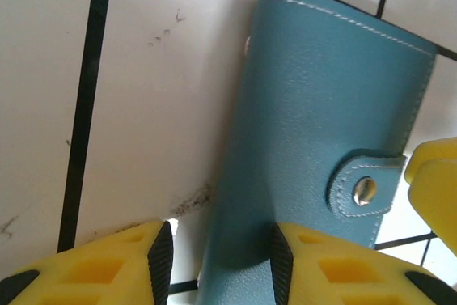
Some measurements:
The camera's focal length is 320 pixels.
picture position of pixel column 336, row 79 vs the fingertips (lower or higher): higher
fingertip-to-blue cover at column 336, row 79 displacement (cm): 3.1 to the right / 4.3 up / 1.5 forward
